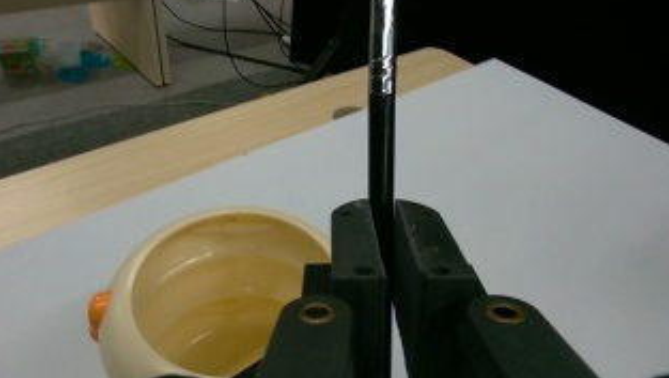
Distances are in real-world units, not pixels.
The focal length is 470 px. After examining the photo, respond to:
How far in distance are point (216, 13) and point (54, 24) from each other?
2.275 ft

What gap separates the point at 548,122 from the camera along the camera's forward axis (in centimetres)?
51.4

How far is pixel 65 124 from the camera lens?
1512mm

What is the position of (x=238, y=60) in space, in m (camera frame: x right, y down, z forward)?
(-0.404, -0.539, 1.985)

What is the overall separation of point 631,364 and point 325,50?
4.457ft

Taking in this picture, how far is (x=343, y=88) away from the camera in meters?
0.555

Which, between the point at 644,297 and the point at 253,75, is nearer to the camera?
the point at 644,297

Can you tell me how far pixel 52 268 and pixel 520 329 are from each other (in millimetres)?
305

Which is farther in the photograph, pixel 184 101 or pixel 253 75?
pixel 253 75

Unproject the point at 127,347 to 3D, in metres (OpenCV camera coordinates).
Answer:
(-0.070, 0.054, 0.156)

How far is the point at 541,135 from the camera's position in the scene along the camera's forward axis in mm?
491

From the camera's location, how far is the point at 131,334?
0.158m

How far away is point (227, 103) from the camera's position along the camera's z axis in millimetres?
1732

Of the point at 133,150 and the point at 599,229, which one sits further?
the point at 133,150

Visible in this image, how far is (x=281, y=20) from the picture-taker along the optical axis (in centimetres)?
197.6

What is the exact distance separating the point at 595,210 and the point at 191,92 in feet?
5.214

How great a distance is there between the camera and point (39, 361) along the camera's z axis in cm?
24.3

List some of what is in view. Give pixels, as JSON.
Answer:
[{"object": "stick", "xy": [379, 154]}]
